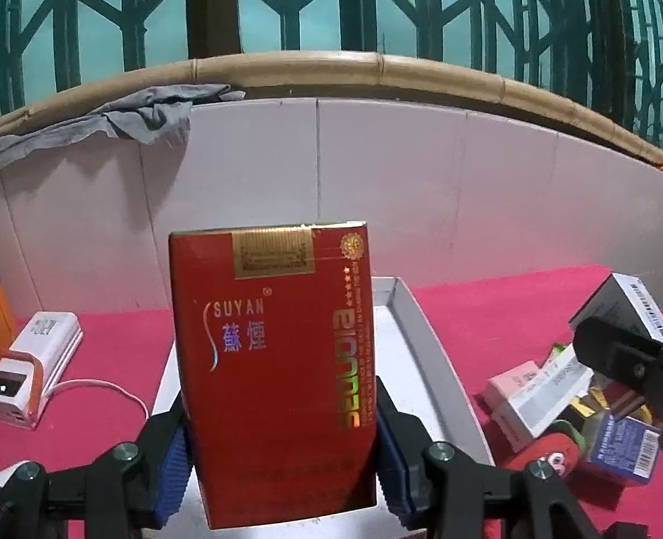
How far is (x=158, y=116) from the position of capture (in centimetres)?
30.4

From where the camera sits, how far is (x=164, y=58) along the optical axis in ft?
1.51

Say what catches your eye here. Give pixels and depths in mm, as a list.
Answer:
- white tiled wall (400, 182): 422 mm
- shallow white rectangular cardboard tray (434, 358): 332 mm
- tall red cardboard cigarette carton (278, 370): 83 mm

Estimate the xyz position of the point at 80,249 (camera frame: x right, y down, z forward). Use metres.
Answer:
(-0.306, -0.030, 0.350)

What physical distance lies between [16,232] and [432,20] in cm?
78.8

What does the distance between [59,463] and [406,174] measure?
0.49 meters

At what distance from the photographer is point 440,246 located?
1.573ft

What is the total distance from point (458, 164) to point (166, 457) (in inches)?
18.03

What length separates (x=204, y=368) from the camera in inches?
3.11

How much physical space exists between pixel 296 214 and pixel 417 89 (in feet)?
0.76

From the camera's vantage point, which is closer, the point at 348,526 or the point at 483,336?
the point at 348,526

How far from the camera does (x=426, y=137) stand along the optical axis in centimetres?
40.4

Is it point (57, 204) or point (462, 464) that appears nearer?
point (462, 464)

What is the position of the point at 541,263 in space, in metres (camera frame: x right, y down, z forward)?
(0.383, -0.016, 0.553)

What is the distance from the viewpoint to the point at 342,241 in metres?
0.09

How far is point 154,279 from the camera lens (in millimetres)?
397

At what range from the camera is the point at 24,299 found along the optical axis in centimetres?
34.9

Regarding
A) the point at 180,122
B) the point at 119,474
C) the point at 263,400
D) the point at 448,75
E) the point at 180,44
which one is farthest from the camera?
the point at 180,44
